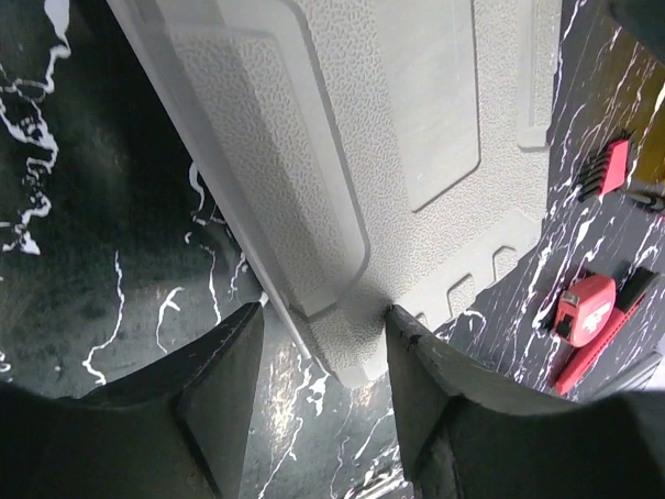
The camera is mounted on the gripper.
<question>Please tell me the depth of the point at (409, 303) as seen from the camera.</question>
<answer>That's 5.9 inches.</answer>
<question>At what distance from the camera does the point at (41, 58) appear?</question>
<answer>Around 4.1 inches.</answer>
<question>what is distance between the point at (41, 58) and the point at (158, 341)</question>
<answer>Roughly 3.8 inches in a straight line.</answer>
